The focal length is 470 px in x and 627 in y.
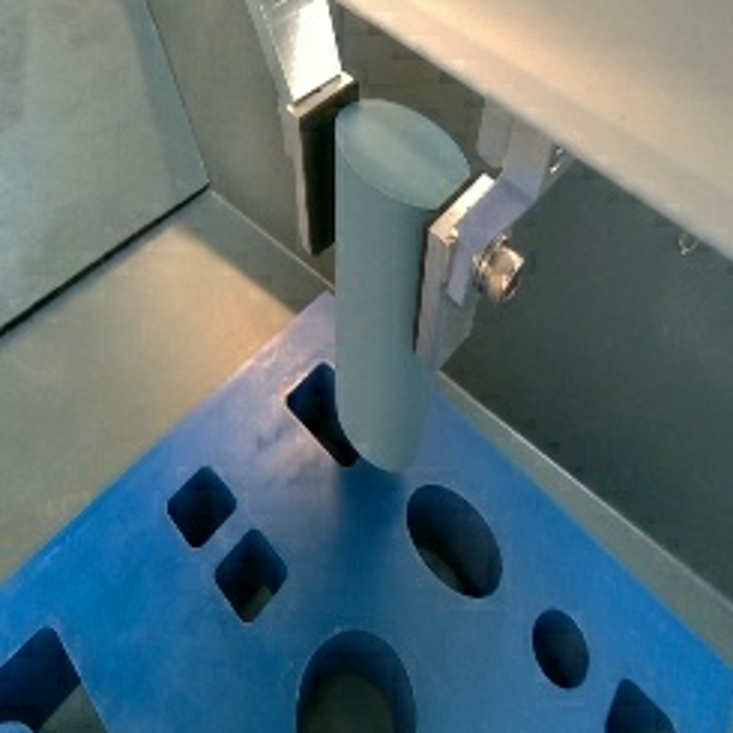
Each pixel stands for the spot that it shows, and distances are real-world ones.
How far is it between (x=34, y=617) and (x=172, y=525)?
0.052m

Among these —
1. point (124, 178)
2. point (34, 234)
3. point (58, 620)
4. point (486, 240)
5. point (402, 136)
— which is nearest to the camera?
point (486, 240)

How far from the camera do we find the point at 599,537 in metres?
0.264

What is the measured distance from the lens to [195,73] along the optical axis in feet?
1.165

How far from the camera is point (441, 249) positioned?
0.111 metres

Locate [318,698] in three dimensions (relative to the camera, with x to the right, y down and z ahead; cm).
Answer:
(-2.2, 11.3, 20.9)

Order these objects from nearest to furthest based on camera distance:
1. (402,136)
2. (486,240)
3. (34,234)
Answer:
1. (486,240)
2. (402,136)
3. (34,234)

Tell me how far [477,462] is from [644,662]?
8.7 centimetres

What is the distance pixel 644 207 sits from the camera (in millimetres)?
223

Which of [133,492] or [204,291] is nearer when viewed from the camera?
[133,492]

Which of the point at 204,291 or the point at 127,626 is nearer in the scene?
the point at 127,626

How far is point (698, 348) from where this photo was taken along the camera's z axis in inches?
8.97

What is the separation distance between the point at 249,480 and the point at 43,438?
0.467 ft

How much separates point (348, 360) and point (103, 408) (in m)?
0.191

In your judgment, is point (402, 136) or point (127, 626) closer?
point (402, 136)

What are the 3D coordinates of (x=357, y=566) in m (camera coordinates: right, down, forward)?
(-0.004, 0.062, 0.191)

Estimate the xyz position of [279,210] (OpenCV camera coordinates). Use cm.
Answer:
(-6.5, -8.7, 34.8)

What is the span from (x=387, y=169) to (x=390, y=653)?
0.135m

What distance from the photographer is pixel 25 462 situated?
25.1 cm

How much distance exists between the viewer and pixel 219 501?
214 mm

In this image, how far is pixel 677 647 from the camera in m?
0.187

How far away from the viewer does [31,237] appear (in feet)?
0.992
